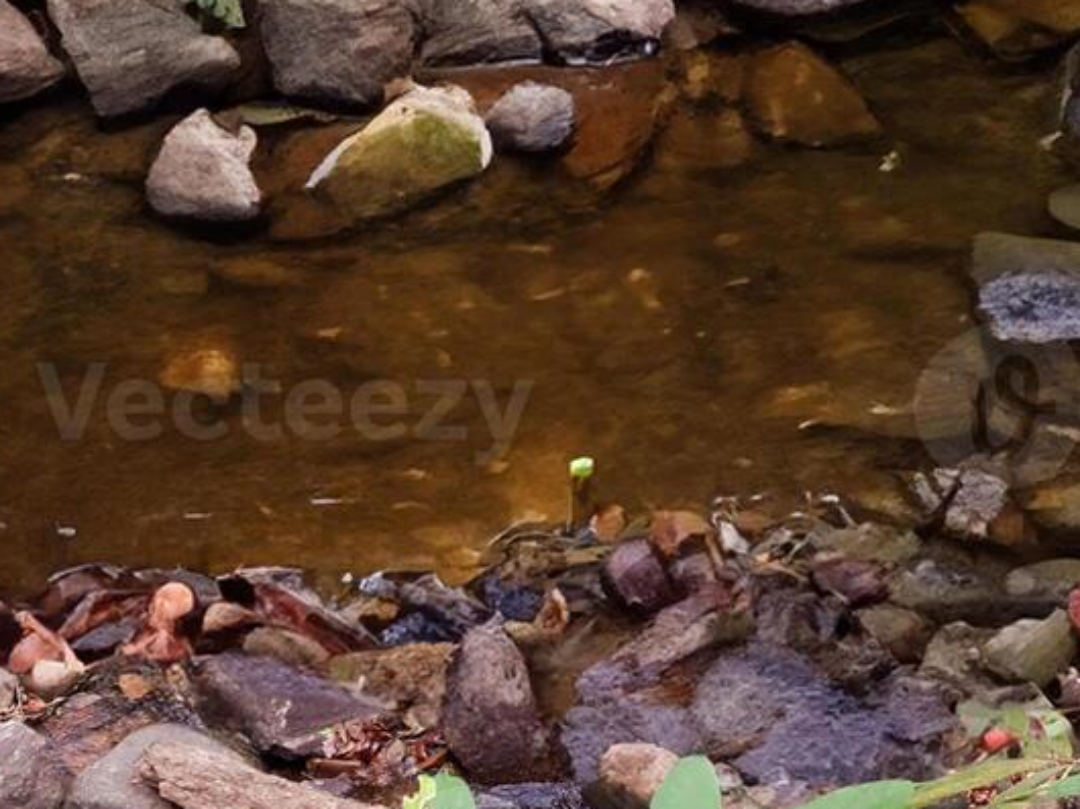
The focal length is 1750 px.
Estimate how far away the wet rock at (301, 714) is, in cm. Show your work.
Opposite edges: (198, 657), (384, 721)
Actual span: about 41.2 cm
Apparent span = sqrt((384 - 198)^2 + (721 - 657)^2) = 197 px
Depth = focal length * actual span / apparent span = 1750 * 41.2 / 197 = 366.0 cm
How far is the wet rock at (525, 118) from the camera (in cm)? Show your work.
Opposite edges: (484, 118), (577, 118)
Actual span: about 31.1 cm
Apparent span = 577 - 484 = 93 px
Depth = focal length * actual span / apparent span = 1750 * 31.1 / 93 = 585.2 cm
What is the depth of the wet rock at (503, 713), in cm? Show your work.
Opposite edges: (473, 627), (520, 783)
Actual span: about 33.0 cm
Apparent span = sqrt((520 - 473)^2 + (783 - 627)^2) = 163 px
Depth = focal length * actual span / apparent span = 1750 * 33.0 / 163 = 354.3 cm
